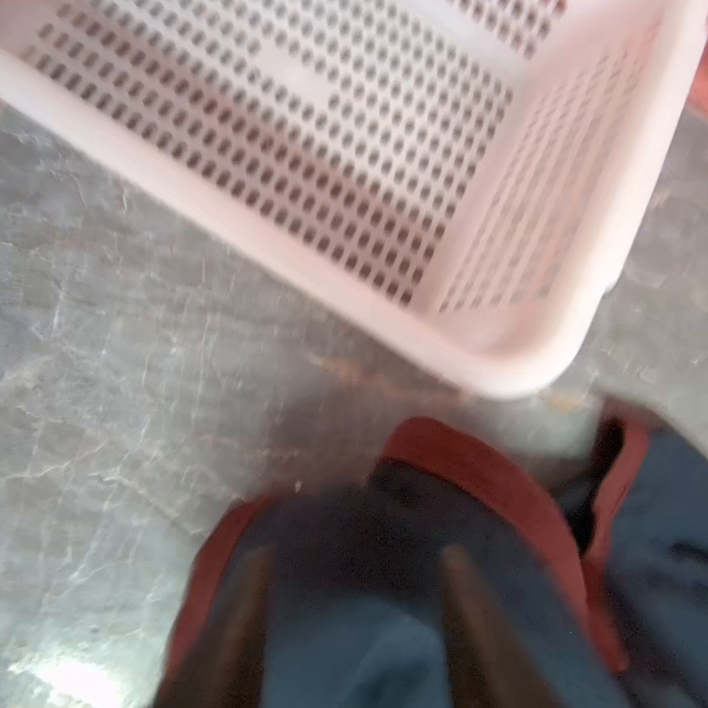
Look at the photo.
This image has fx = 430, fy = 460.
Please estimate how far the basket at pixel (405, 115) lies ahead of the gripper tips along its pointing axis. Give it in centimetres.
about 24.5 centimetres
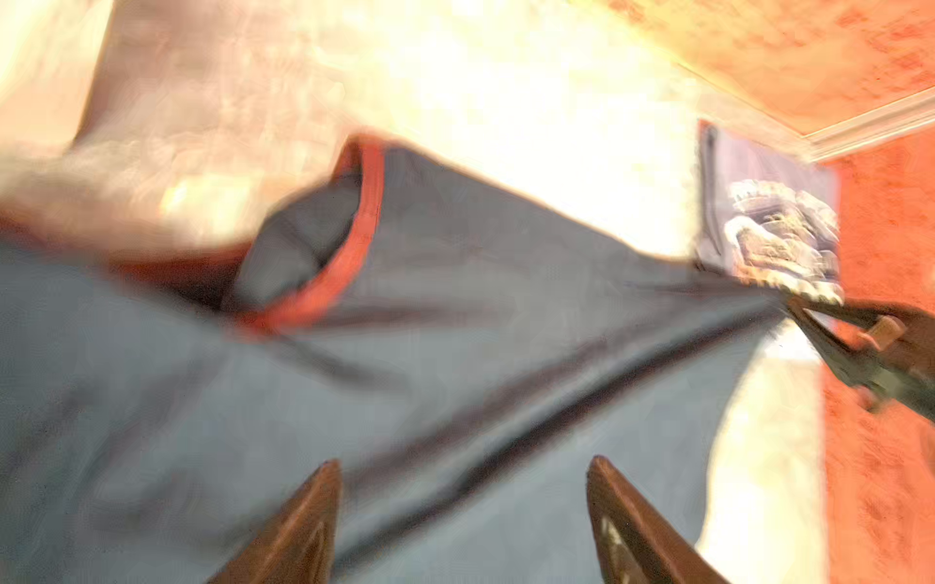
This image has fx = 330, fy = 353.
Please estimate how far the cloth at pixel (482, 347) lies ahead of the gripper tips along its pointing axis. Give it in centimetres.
about 17.7 centimetres
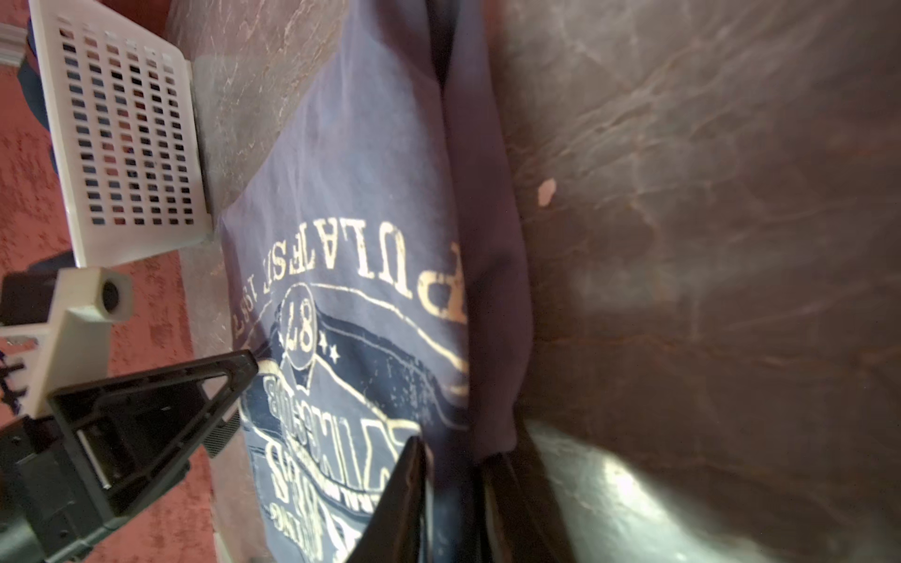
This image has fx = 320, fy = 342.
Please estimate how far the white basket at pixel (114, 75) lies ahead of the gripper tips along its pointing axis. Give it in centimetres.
about 28.2 centimetres
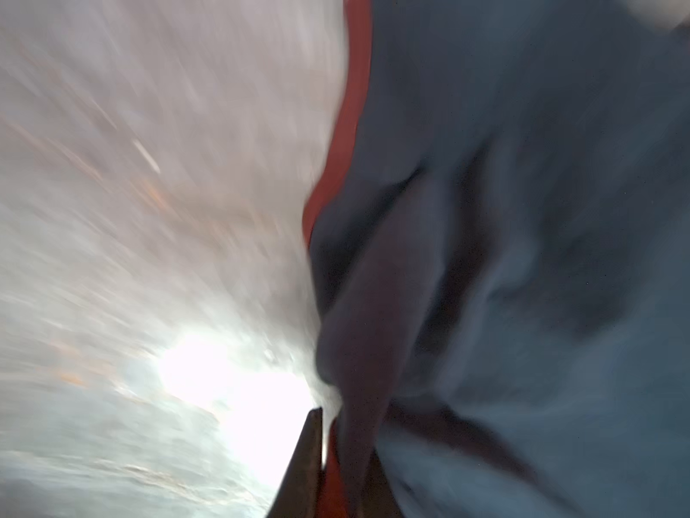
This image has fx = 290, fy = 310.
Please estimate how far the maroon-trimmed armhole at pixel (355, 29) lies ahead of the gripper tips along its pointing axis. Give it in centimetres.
about 15.3 centimetres
